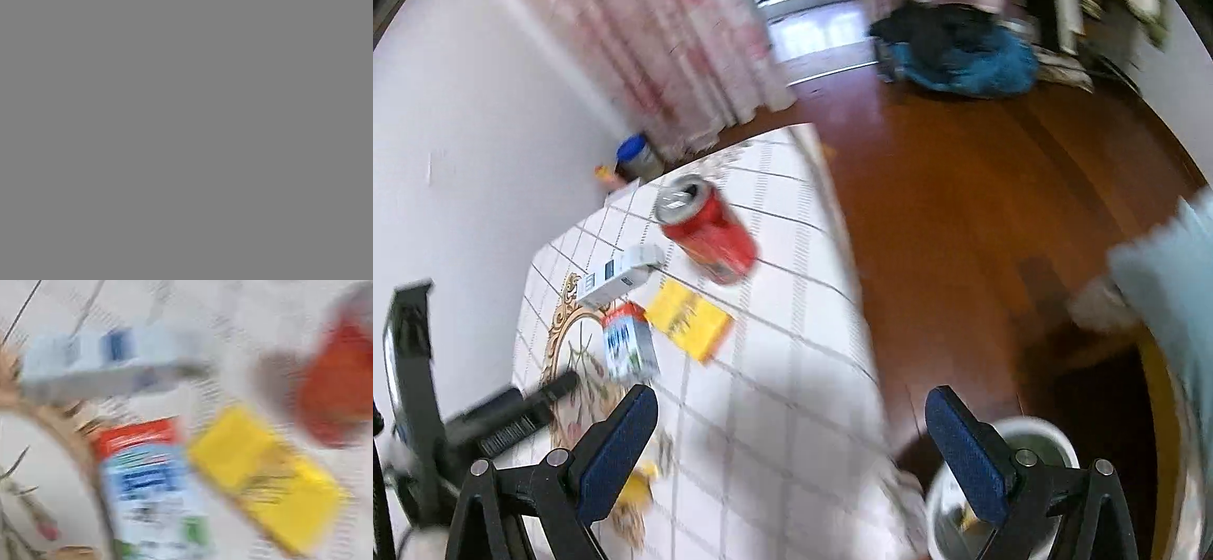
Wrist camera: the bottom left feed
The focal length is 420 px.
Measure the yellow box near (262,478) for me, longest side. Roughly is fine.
108 millimeters
